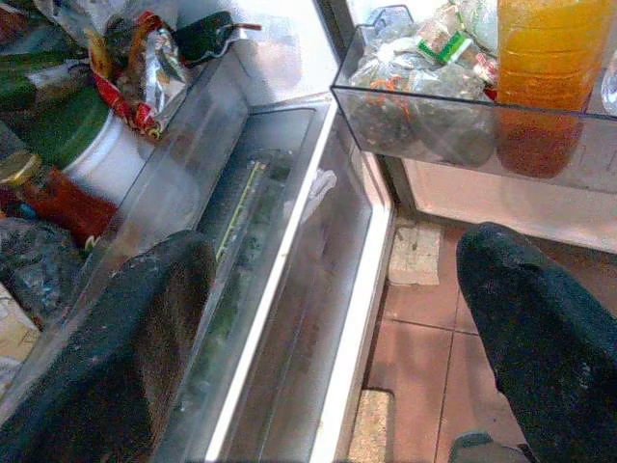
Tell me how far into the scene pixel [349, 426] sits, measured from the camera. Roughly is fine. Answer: It's 60 cm away.
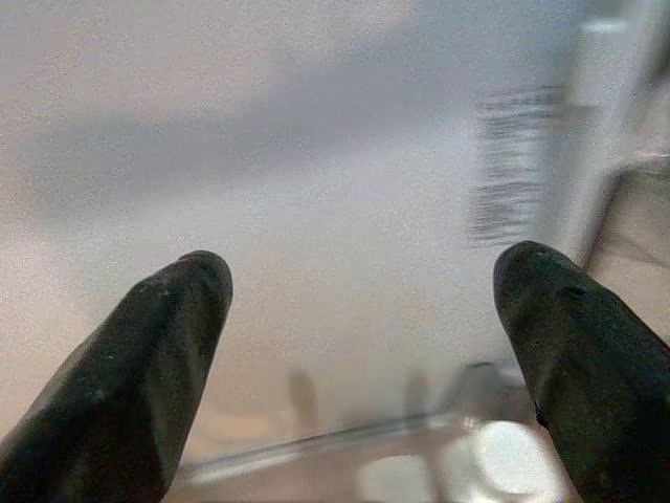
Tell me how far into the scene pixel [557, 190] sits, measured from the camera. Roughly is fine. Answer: It's 19 cm away.
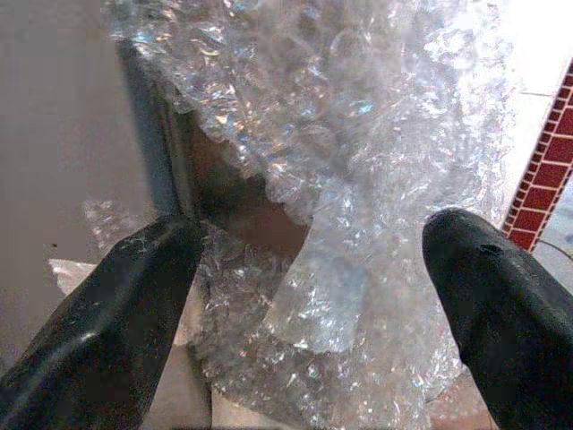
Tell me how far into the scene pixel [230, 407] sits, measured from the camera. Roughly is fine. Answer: It's 17 cm away.
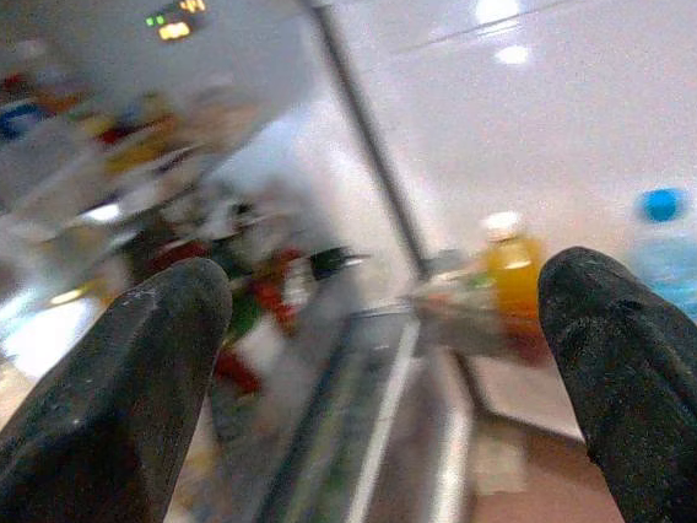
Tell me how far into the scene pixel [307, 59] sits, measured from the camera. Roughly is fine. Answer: It's 63 cm away.
